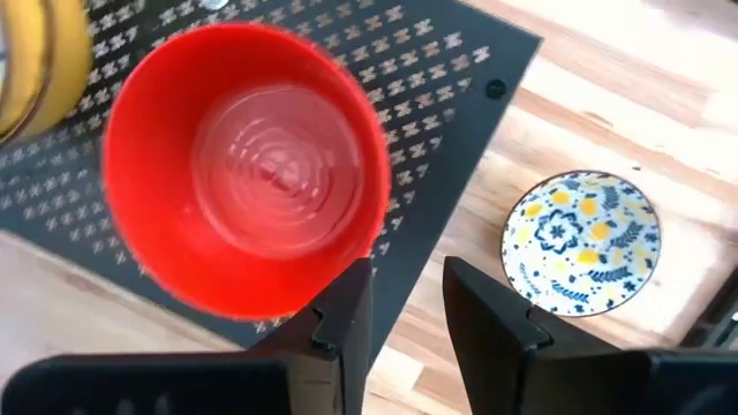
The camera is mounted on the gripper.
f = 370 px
Camera distance of pixel column 599, row 47? Answer: approximately 31.3 centimetres
Verify: pixel column 234, row 386 has smaller depth from the camera than pixel column 624, row 125. Reply YES or NO. Answer: YES
When you look at this picture and think about how far things are from the camera, which would you say is nearer, pixel column 82, row 251 or pixel column 415, row 355? Answer: pixel column 82, row 251
the depth at pixel column 600, row 269? Answer: approximately 32.4 centimetres
